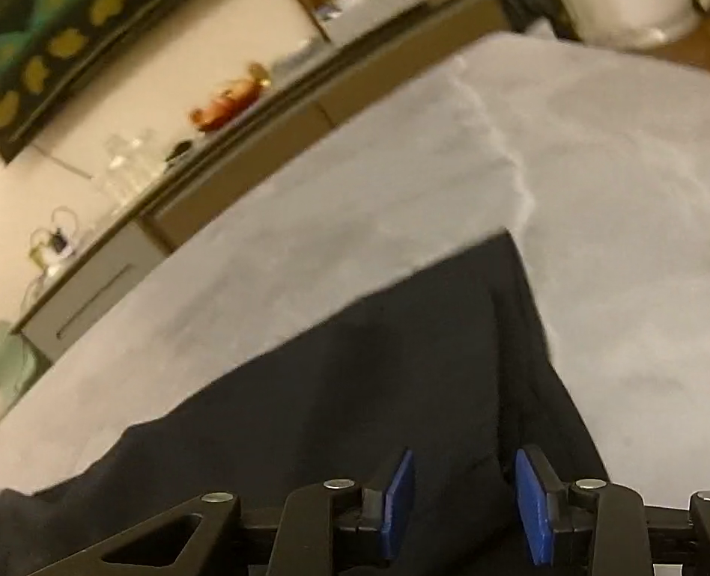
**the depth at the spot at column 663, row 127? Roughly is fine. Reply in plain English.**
Approximately 27 cm.

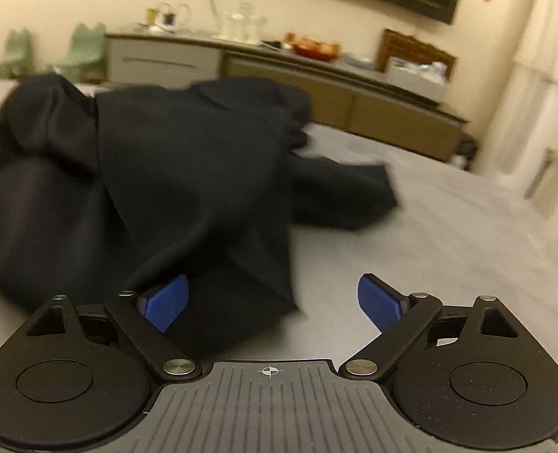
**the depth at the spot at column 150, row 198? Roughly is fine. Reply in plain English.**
Approximately 14 cm.

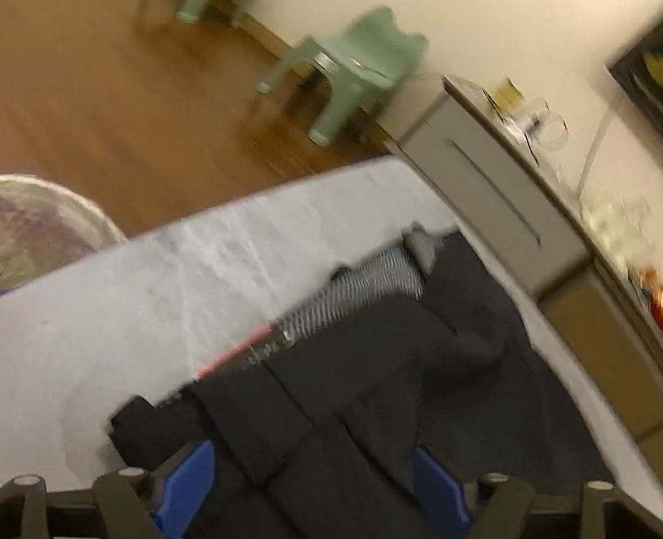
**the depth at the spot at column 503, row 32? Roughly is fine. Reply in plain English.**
Approximately 147 cm.

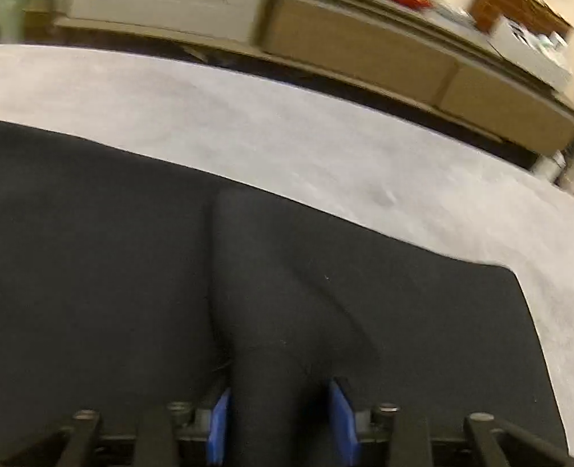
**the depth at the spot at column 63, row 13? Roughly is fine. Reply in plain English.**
Approximately 109 cm.

